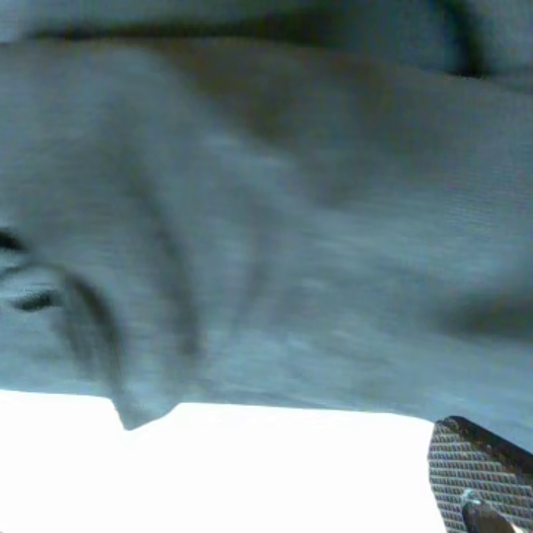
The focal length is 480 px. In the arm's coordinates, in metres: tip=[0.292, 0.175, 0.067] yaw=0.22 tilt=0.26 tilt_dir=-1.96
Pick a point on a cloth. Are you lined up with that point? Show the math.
Cloth: at (159, 222)
Spot straight below the gripper: (237, 241)
Offset right in the image ≈ -0.024 m
Offset up in the image ≈ 0.009 m
Image right, in the arm's axes = (cos(yaw), sin(yaw)) = (cos(0.22), sin(0.22)) = (0.976, 0.218)
Image up, in the arm's axes = (-sin(yaw), cos(yaw)) = (-0.218, 0.976)
Move = offset right × image right + offset up × image up = -0.024 × (0.976, 0.218) + 0.009 × (-0.218, 0.976) = (-0.025, 0.004) m
Target = tip + move = (0.292, 0.175) + (-0.025, 0.004) = (0.267, 0.179) m
Length of the move = √((-0.025)² + 0.004²) = 0.025 m
Lined up (within 0.02 m)? 0.025 ≥ 0.02, so no
